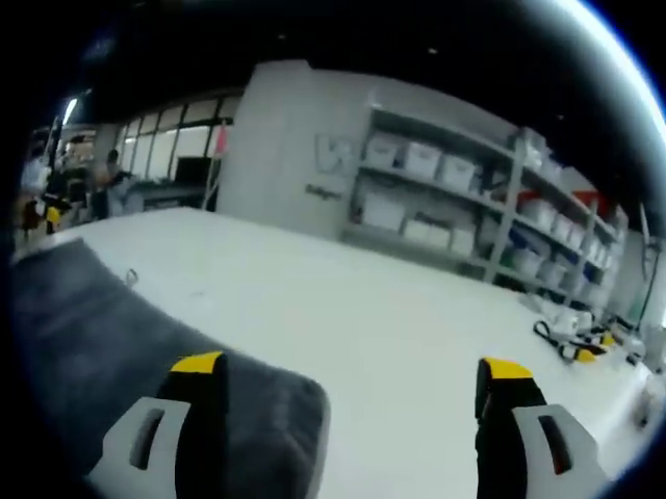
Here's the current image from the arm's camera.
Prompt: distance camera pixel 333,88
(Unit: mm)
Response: Around 2075 millimeters.

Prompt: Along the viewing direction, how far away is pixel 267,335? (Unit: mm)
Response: 249 millimeters from the camera.

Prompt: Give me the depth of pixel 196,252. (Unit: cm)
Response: Roughly 42.0 centimeters.

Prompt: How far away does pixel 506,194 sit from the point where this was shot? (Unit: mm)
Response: Depth: 2113 millimeters.

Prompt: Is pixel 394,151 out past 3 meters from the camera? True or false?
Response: false

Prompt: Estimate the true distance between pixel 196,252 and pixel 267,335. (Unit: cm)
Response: Approximately 32.3 centimeters.

